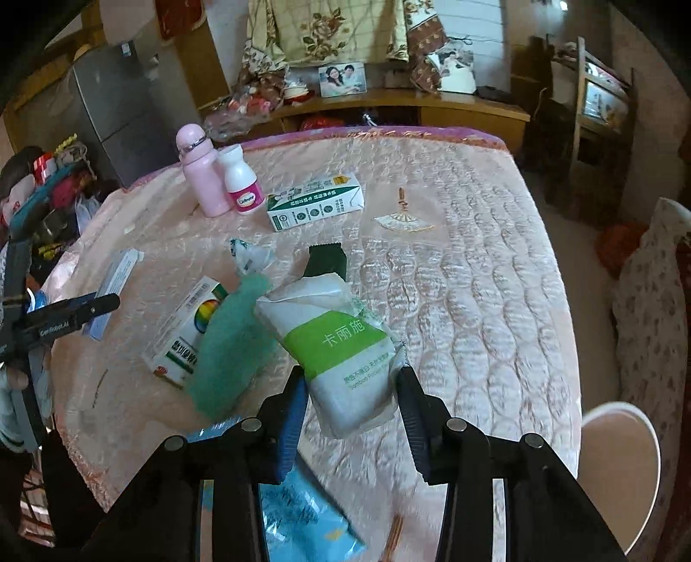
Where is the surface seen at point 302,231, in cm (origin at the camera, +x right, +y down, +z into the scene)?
(-5.8, -9.5, 32.3)

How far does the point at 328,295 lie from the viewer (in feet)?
0.405

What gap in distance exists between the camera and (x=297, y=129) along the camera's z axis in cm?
123.3

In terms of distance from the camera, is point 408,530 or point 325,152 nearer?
point 408,530

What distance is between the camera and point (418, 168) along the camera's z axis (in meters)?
0.386

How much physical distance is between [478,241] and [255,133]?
1.439m

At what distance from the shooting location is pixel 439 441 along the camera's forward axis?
7.0 centimetres

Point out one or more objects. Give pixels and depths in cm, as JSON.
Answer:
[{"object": "tissue packet", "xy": [346, 355], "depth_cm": 10.9}, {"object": "green-and-white carton", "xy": [313, 208], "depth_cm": 31.0}, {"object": "medicine box", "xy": [186, 333], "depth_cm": 20.3}, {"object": "crumpled wrapper", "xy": [248, 255], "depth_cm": 23.4}]

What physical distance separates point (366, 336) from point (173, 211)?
1.838 ft

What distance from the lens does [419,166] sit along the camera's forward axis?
391 mm

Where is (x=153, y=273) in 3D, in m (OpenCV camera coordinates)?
(-0.310, -0.054, 0.340)

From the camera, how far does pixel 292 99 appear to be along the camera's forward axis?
1.100m

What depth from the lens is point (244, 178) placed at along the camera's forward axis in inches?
13.05

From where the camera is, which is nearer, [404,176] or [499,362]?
[499,362]

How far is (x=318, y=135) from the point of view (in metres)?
0.557

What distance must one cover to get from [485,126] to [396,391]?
53.55 inches

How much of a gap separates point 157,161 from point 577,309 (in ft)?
8.254

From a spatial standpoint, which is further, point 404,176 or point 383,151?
point 383,151
